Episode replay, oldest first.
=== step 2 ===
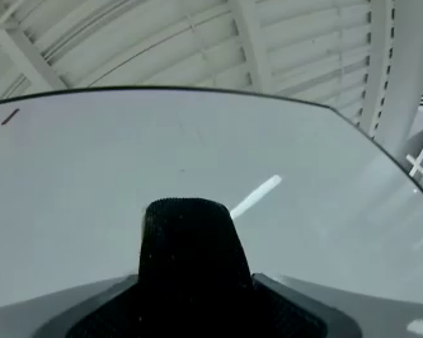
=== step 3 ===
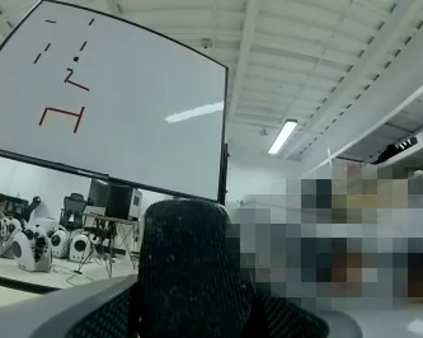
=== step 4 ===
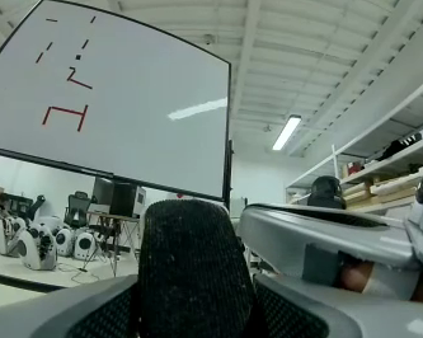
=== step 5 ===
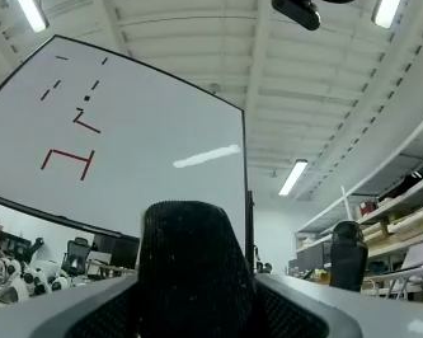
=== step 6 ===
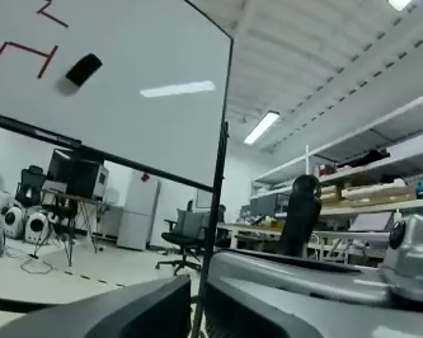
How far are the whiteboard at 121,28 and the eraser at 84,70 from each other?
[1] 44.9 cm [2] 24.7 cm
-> 2
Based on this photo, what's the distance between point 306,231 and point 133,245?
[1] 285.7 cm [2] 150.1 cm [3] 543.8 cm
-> 1
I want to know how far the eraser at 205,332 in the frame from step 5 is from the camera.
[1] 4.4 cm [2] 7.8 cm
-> 2
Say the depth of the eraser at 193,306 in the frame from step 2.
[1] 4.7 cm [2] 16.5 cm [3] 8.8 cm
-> 3
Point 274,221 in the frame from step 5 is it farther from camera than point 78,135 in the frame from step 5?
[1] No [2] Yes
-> 2
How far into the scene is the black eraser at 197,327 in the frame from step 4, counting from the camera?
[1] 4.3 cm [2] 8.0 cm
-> 2
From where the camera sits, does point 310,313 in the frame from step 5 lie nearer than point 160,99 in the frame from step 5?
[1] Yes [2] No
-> 1
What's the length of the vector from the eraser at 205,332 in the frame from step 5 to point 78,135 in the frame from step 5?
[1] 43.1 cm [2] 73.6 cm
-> 2
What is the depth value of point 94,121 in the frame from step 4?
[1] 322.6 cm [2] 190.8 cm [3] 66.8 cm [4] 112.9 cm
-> 3
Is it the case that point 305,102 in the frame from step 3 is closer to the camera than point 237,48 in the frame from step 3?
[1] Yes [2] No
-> 2
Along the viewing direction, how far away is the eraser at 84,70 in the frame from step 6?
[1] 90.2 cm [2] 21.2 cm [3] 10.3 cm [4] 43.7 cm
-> 4
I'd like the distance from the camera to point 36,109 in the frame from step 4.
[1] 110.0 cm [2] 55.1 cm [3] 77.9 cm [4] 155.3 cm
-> 2
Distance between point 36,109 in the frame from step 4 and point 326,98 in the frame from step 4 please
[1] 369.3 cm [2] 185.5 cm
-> 1
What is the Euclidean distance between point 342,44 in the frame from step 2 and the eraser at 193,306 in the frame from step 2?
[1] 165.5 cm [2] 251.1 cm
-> 2
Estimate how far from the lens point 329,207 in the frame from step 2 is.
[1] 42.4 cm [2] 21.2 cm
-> 2
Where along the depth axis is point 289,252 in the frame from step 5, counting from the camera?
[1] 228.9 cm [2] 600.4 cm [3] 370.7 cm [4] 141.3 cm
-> 3
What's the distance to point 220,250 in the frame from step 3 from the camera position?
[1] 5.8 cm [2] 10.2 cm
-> 2
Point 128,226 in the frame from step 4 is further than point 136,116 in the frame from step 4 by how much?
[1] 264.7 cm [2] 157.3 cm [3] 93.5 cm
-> 1
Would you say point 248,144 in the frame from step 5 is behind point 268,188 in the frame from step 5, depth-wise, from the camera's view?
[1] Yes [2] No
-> 2
